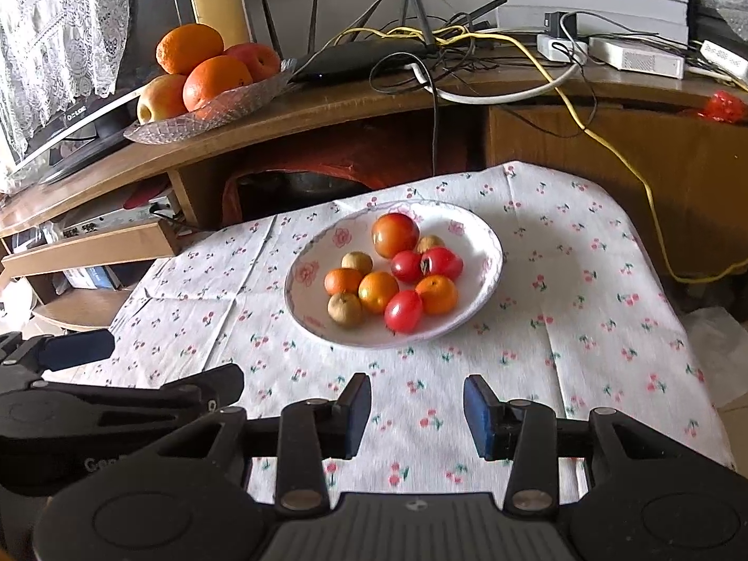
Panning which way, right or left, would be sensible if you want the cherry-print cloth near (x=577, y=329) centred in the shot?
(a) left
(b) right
b
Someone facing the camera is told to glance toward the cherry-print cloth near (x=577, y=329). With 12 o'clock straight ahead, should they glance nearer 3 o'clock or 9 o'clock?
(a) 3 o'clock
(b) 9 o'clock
b
